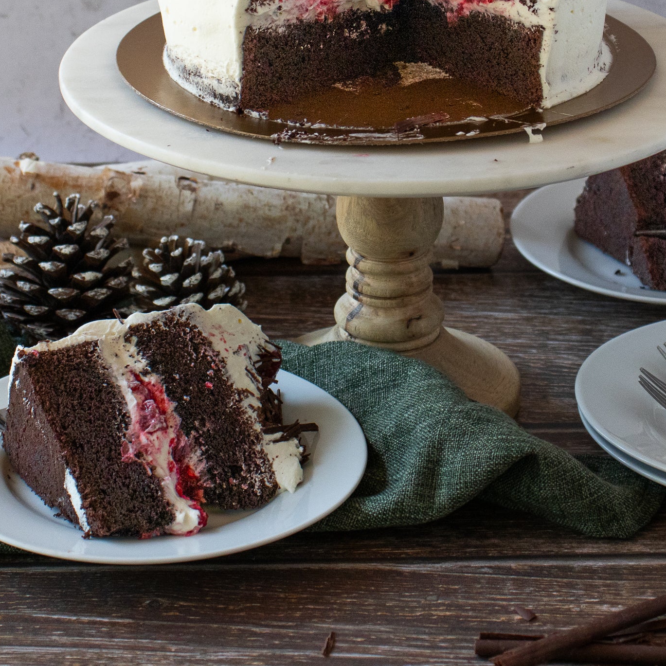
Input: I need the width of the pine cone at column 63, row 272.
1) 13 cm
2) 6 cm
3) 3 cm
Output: 2
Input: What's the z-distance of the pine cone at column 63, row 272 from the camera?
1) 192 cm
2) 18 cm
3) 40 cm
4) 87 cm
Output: 4
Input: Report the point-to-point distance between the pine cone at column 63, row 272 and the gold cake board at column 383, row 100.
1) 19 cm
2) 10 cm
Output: 1
